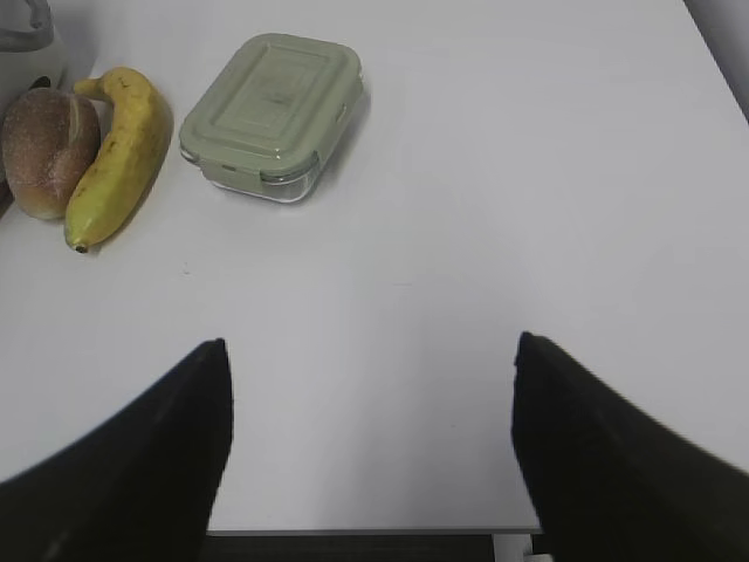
<question>is the lunch box thinner than 44 mm across
Yes or no?</question>
<answer>no</answer>
<question>How far away does the lunch box sit from the point where this was shot? Use mm.</question>
<answer>~403 mm</answer>
